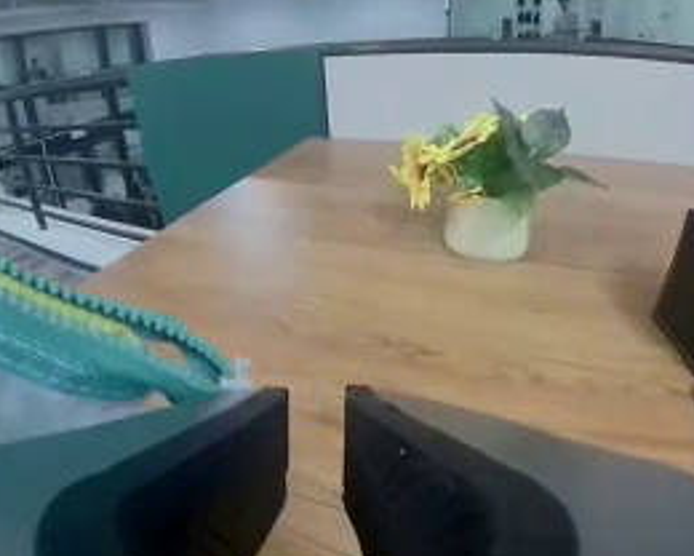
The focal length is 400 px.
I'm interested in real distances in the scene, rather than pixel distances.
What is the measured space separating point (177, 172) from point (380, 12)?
5068mm

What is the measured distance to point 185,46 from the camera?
15.720 ft

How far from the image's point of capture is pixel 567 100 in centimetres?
72.2

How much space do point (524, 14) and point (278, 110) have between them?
571.5 centimetres

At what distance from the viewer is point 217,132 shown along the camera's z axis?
1.09 metres

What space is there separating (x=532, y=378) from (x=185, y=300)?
35.1 centimetres

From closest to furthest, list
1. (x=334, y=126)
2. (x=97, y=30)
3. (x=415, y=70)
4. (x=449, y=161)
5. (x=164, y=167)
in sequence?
1. (x=449, y=161)
2. (x=415, y=70)
3. (x=334, y=126)
4. (x=164, y=167)
5. (x=97, y=30)

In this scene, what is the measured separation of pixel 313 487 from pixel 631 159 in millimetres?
861

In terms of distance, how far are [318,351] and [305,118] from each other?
770 millimetres

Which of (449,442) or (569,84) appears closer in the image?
(449,442)

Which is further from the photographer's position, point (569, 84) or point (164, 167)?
point (164, 167)

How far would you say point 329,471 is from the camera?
27.0 centimetres

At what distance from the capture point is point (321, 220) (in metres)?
0.58

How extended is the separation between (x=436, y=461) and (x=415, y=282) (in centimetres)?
37.2

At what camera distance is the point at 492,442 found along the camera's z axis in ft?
0.27

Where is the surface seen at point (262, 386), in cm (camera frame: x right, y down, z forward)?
(-6.8, 9.0, 33.2)

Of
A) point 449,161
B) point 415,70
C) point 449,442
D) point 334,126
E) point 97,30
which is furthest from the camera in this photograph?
point 97,30

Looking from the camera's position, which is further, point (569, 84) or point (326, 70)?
point (326, 70)

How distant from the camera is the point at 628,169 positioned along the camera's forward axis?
2.251ft

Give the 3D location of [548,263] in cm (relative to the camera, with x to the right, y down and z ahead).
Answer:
(23.7, -1.1, 45.8)

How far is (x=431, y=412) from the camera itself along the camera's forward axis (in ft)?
0.32

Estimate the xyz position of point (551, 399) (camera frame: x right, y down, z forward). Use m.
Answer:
(0.158, 0.099, 0.305)

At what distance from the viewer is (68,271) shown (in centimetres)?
195.4
